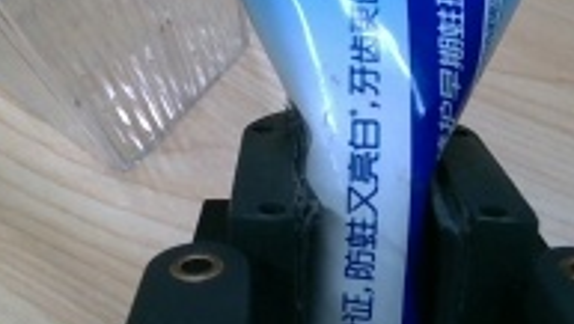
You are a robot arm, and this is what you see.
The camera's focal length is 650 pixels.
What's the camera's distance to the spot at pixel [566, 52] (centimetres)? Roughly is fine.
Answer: 26 centimetres
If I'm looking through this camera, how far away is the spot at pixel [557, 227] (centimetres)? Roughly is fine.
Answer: 22 centimetres
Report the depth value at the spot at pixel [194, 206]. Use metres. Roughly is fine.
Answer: 0.24 metres
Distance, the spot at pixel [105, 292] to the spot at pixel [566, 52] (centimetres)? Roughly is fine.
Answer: 20 centimetres
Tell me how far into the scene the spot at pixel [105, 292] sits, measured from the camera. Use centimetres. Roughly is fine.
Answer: 23 centimetres
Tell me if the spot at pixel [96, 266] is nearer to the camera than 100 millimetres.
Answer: No
